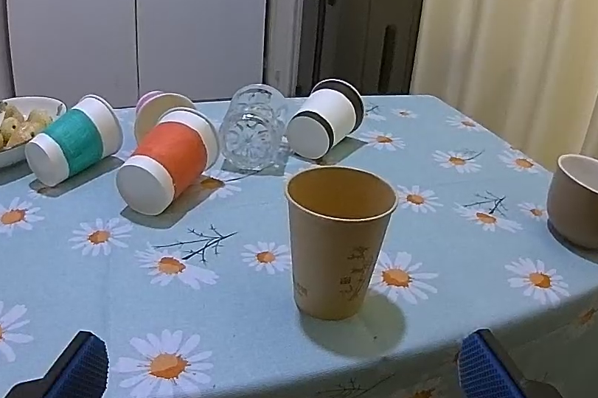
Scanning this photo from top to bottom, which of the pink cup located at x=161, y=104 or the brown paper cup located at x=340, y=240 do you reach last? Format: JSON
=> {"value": "the brown paper cup"}
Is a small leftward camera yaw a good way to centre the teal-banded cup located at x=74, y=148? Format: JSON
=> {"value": "yes"}
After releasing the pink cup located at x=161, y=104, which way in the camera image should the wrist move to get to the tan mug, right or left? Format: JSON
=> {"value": "right"}
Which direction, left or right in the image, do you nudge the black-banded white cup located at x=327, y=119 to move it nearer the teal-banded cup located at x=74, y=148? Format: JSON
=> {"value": "left"}
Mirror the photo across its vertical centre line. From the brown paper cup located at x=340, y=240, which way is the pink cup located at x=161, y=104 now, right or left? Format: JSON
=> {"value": "right"}
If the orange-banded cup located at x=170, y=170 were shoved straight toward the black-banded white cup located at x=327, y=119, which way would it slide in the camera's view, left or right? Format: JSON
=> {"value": "right"}
